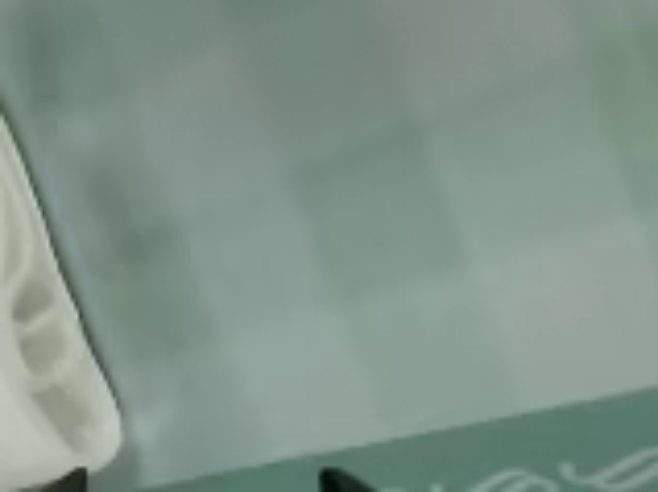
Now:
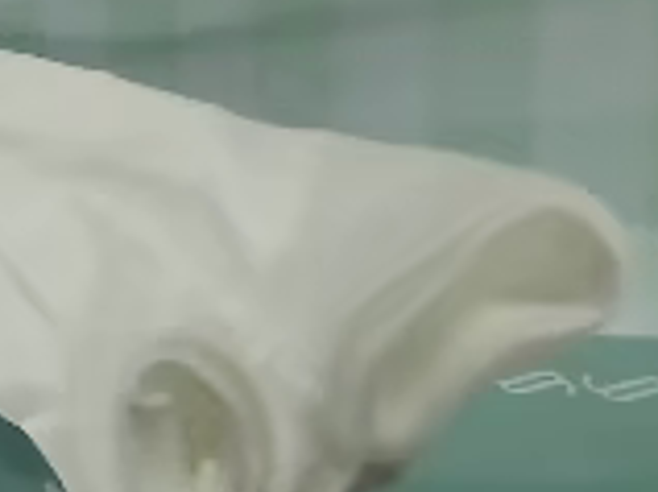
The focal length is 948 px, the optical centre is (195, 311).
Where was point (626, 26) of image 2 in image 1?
[67, 188]
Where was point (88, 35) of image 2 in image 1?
out of view
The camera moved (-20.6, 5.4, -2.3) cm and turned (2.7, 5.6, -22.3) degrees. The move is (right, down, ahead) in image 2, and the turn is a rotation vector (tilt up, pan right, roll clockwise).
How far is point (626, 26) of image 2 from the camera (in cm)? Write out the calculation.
In image 1: (67, 188)
Lens distortion: small
With the camera's turn undone = (67, 188) rotated by (-2.7, -5.6, 22.3) degrees = (23, 173)
Shift in x = 23 − 626 = -603 px
Pixels from centre = 23 − 195 = -172 px
Depth = (focal length × move right − pixels from centre × move ahead) / shift = (948 × (-20.6) − (-172) × (-2.3)) / (-603) = (-19528.8 − 395.6) / (-603) = -19924.4 / (-603) = 33.0 cm
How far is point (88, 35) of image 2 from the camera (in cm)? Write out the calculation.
In image 1: out of view, so can't triangulate
Estimated depth ≈ 45.6 cm
